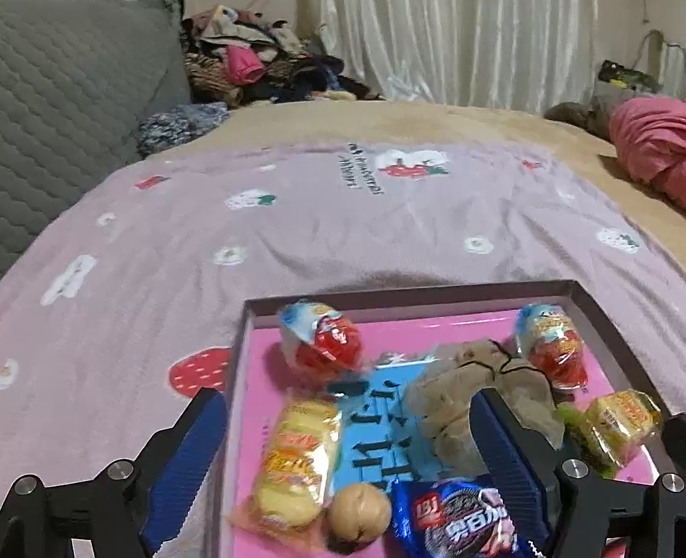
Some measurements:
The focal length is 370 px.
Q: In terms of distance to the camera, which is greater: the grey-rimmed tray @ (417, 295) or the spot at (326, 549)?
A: grey-rimmed tray @ (417, 295)
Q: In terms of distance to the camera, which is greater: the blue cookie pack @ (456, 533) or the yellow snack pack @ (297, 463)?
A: yellow snack pack
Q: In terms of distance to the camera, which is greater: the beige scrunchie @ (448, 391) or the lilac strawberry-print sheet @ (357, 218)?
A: lilac strawberry-print sheet
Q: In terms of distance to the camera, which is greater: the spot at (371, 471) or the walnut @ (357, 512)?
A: spot at (371, 471)
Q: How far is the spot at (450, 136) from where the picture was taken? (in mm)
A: 866
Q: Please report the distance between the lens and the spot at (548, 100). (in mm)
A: 2290
